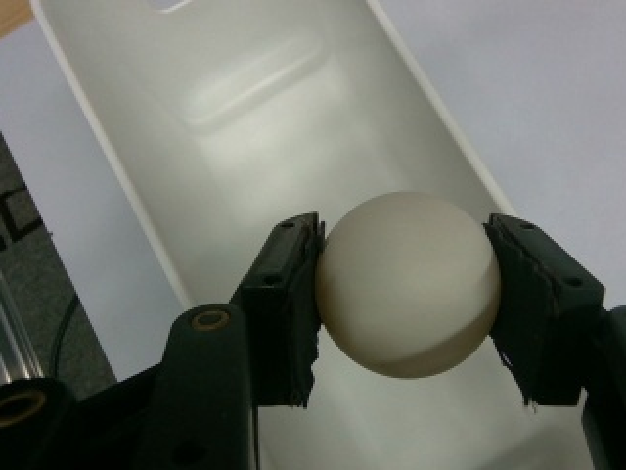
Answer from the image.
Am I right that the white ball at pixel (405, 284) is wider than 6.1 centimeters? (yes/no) no
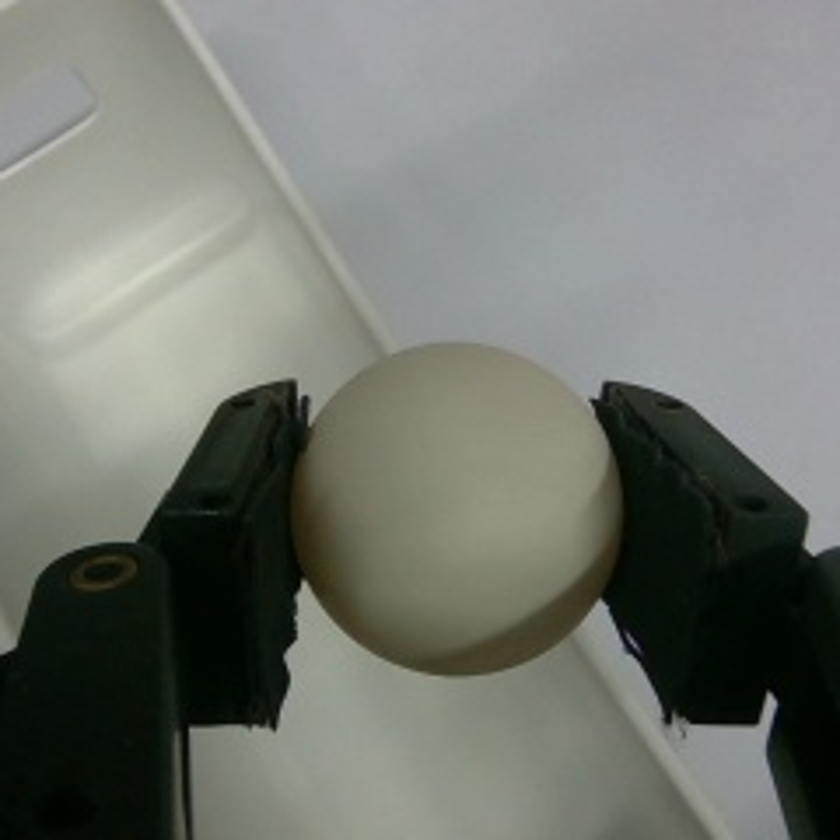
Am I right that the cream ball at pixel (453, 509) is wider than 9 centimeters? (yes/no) no
